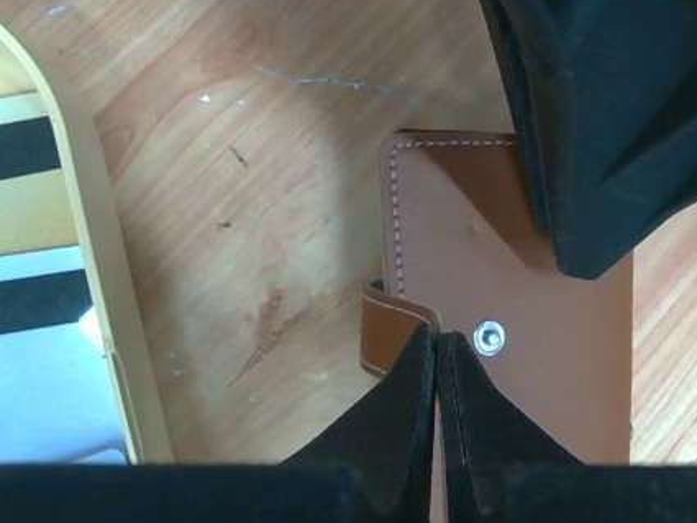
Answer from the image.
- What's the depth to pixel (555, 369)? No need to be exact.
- From where the picture was taken, pixel (555, 369) is about 18 cm away.
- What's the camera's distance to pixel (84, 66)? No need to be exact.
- Seen from the camera, pixel (84, 66) lies at a depth of 19 cm.
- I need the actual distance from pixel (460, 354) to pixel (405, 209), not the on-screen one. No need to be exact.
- The vector from pixel (460, 354) to pixel (405, 209) has a length of 6 cm.
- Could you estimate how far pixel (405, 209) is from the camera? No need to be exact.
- Measured from the camera, pixel (405, 209) is 17 cm away.
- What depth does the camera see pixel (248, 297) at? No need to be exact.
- In camera coordinates, pixel (248, 297) has a depth of 20 cm.
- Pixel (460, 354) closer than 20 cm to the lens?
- yes
